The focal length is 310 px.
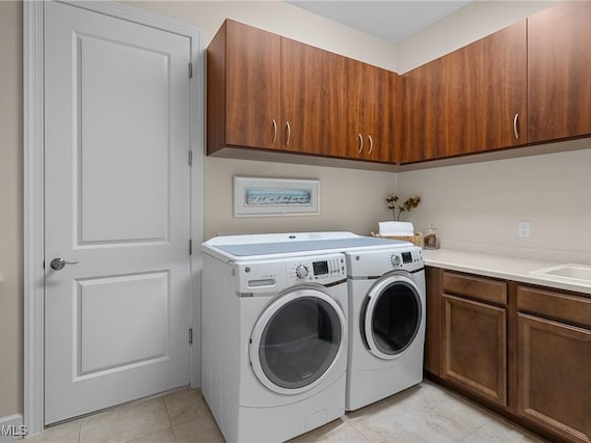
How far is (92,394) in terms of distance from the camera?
1773mm

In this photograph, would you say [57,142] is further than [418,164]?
No

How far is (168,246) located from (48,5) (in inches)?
56.9

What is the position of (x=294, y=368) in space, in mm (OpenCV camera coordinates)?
(-7, 752, 1579)

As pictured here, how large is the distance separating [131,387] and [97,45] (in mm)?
2043

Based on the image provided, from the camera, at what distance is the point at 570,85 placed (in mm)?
1676

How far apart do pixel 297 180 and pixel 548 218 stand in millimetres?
1726

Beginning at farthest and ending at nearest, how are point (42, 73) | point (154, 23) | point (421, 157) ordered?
point (421, 157), point (154, 23), point (42, 73)

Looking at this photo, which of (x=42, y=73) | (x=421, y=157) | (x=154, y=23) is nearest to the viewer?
(x=42, y=73)

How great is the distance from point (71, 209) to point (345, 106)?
1863 millimetres

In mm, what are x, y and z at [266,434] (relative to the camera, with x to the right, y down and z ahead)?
(-143, 1038, 1506)

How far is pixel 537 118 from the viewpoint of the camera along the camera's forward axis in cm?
180

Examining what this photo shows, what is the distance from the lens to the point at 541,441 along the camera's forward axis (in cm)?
163

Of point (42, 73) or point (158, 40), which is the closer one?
point (42, 73)

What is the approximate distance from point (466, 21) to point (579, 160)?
138 centimetres

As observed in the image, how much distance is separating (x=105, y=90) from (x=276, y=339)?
1700mm

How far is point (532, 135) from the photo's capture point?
1828mm

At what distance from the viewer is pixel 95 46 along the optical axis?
5.70 ft

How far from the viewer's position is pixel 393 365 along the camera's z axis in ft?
6.40

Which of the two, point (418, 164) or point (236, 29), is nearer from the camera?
point (236, 29)

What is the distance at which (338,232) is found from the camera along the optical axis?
8.37ft

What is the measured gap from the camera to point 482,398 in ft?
6.21

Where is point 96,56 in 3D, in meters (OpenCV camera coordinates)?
(-1.14, -0.94, 1.74)
